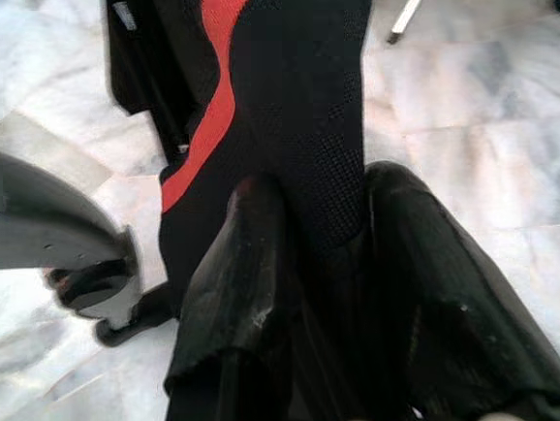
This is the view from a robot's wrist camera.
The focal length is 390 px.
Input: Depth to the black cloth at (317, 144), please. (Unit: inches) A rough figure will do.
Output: About 3in.
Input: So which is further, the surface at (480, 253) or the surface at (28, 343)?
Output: The surface at (28, 343).
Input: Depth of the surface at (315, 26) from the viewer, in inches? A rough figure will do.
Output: About 3in.
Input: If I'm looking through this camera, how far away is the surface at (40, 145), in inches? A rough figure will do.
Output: About 36in.
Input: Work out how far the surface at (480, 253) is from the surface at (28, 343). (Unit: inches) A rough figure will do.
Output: About 34in.
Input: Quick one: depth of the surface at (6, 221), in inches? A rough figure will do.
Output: About 11in.
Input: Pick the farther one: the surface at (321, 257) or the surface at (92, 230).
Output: The surface at (92, 230).
